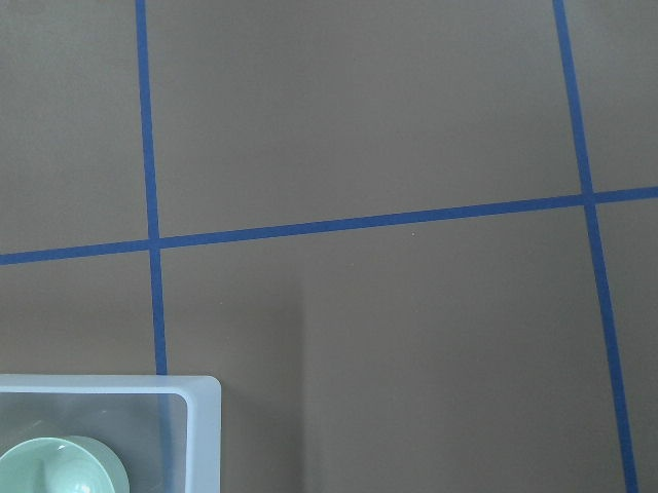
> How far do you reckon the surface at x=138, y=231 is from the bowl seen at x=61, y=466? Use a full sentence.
The real-world distance between the surface at x=138, y=231 and the bowl seen at x=61, y=466 is approximately 0.224 meters.
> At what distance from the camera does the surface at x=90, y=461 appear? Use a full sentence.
The photo places the surface at x=90, y=461 at a depth of 0.430 meters.
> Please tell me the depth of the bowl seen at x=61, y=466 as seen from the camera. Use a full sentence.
The z-distance from the camera to the bowl seen at x=61, y=466 is 0.432 meters.
